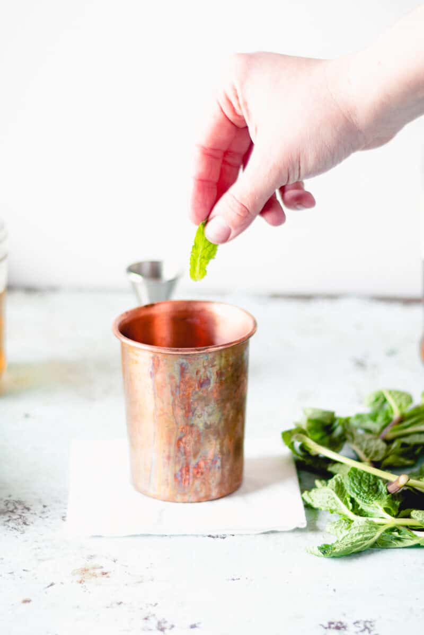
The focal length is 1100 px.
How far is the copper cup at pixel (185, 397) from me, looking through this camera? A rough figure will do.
610 millimetres or so.

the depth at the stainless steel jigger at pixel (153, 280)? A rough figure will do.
803 millimetres, roughly.

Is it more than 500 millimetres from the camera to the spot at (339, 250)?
yes

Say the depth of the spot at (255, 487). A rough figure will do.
The camera is 651 millimetres from the spot at (255, 487).

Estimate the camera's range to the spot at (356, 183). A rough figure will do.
Looks like 968 millimetres.

